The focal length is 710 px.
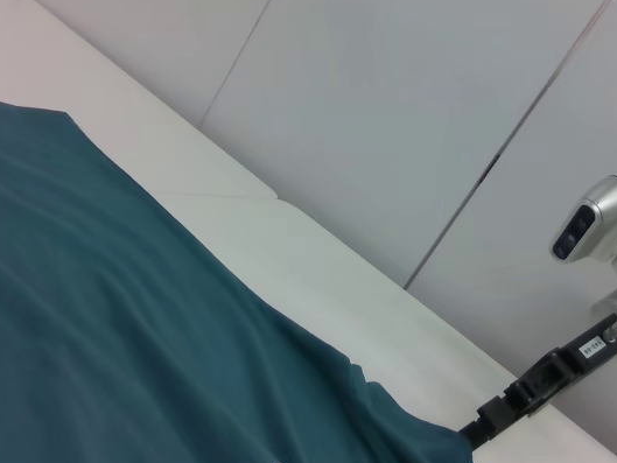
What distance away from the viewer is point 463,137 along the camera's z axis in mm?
879

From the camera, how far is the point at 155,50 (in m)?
1.049

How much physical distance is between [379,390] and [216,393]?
184 mm

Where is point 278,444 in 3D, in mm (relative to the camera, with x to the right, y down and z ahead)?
(-18, 127, 424)

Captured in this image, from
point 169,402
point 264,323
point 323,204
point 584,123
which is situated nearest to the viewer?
point 169,402

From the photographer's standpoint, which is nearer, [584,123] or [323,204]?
[584,123]

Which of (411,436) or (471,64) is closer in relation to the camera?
(411,436)

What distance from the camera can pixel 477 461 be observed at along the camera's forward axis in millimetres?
578

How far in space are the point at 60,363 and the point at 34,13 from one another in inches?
31.96

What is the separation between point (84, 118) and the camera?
30.34 inches

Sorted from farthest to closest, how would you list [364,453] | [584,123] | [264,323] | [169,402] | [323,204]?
[323,204] → [584,123] → [264,323] → [364,453] → [169,402]

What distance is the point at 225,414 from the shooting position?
0.405m

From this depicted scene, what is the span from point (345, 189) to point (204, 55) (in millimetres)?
288

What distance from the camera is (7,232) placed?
46.9 cm

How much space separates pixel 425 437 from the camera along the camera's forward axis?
0.523 metres

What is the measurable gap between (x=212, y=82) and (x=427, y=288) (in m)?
0.421

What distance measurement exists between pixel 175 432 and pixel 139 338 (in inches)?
2.99

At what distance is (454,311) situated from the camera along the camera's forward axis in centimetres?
89.7

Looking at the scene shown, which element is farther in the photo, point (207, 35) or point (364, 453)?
point (207, 35)

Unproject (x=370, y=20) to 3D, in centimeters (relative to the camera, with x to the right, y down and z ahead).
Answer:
(8.0, -27.4, 91.9)

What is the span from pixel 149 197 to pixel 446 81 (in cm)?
42.3

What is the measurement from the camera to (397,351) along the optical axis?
69.0 cm

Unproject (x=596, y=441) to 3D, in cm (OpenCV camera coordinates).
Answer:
(32.2, 23.5, 80.2)
